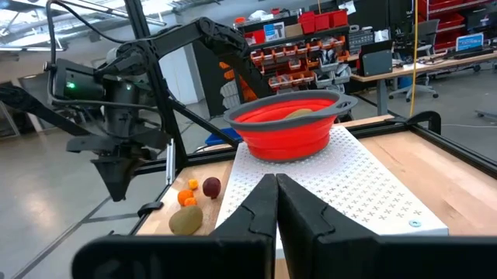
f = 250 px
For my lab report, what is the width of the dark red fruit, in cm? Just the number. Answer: 4.5
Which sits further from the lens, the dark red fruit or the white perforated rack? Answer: dark red fruit
